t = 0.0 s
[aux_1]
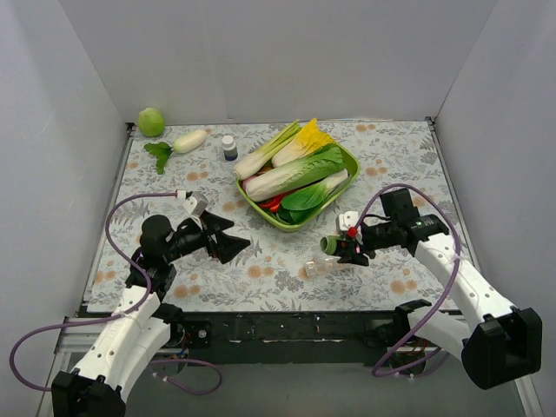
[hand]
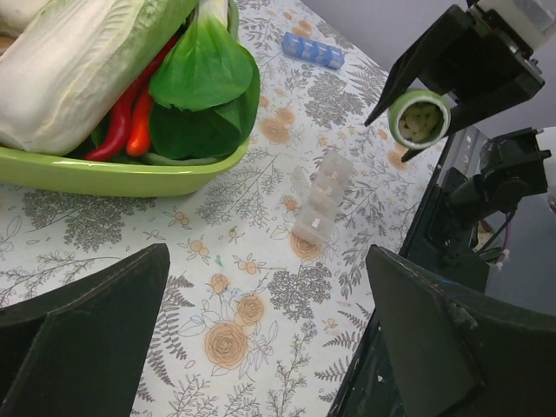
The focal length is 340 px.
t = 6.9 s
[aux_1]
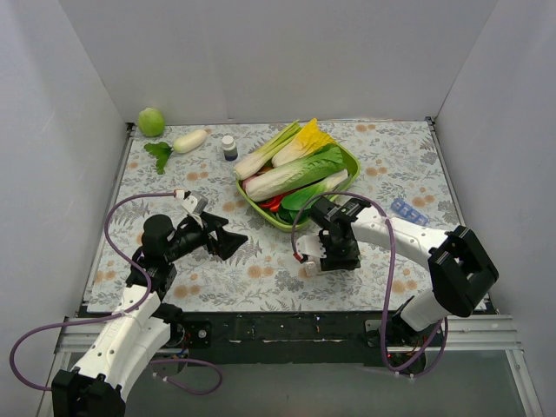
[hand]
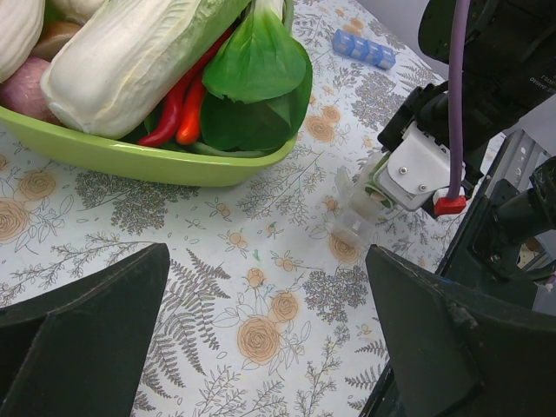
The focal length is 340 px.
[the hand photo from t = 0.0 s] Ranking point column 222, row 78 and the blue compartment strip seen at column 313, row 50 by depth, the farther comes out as the blue compartment strip seen at column 313, row 50.
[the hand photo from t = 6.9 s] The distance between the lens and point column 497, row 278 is eighteen inches.
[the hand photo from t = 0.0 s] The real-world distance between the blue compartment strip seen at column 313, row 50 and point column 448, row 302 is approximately twenty-three inches.
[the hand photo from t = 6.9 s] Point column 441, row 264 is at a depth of seventeen inches.
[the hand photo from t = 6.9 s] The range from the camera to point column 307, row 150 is seventeen inches.
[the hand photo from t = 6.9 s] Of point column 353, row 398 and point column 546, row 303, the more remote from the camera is point column 546, row 303.
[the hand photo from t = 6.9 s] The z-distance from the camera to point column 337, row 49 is twenty-two inches.
